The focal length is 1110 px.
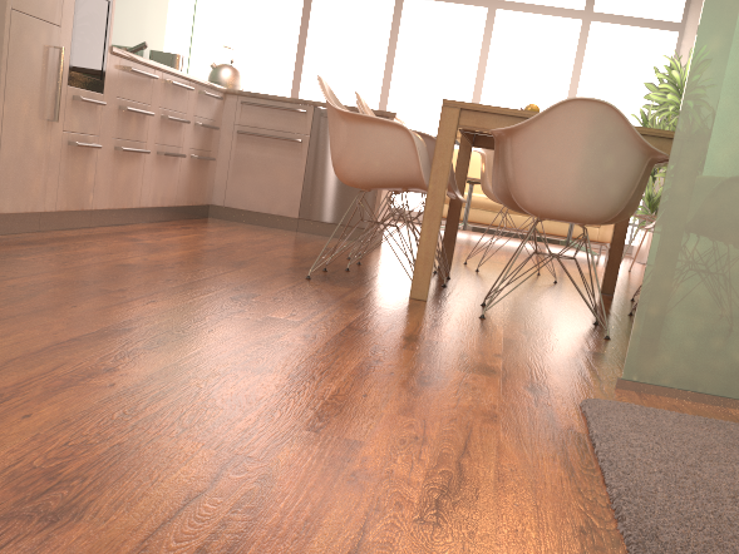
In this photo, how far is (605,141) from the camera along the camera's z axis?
13.9ft

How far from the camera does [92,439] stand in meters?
1.77

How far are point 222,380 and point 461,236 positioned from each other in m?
8.84

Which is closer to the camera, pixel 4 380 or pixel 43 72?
pixel 4 380

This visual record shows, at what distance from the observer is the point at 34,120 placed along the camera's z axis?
4.82 meters

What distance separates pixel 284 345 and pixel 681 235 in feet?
3.69

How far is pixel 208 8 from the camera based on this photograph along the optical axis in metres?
9.82

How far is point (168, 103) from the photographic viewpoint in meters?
6.66

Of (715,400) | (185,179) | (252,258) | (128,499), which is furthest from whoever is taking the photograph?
(185,179)

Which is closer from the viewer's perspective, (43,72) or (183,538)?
(183,538)

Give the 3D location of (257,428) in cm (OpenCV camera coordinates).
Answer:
(-21, 28, 203)

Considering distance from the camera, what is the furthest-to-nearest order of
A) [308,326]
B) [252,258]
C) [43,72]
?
[252,258] → [43,72] → [308,326]

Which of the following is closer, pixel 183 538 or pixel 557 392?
pixel 183 538

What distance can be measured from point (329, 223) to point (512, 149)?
359 cm

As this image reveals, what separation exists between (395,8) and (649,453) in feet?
36.2

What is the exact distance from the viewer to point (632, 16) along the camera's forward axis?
1250cm

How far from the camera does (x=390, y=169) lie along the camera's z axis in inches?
188

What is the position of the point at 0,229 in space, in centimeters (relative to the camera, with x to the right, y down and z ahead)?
(-156, -20, 466)

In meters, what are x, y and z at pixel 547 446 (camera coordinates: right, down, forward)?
(0.36, 0.35, 2.26)

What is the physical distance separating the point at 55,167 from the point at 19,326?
2.61 m

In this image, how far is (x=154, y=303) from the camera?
3381mm

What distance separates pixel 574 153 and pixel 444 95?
8692 millimetres

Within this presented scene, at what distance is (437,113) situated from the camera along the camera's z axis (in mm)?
12828
